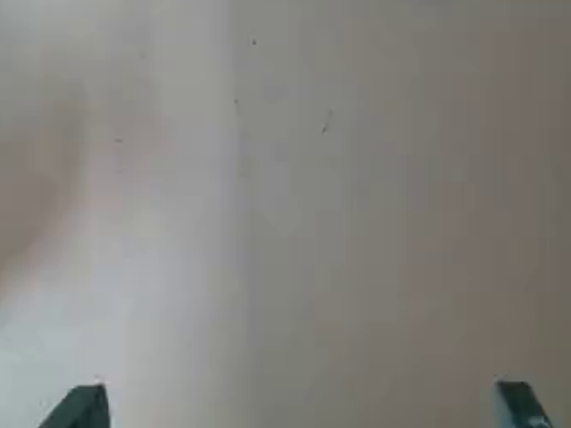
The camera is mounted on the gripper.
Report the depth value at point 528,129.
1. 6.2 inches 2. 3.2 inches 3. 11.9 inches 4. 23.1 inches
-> 4.
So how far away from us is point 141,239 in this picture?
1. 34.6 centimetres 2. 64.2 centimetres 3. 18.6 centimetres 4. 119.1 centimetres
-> 2.
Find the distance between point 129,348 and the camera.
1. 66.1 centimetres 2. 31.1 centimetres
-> 1.
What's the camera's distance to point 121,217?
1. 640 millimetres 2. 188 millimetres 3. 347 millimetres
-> 1.
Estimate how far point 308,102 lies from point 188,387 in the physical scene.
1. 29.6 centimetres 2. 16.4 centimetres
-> 1.
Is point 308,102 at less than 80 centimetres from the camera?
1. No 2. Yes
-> 2.
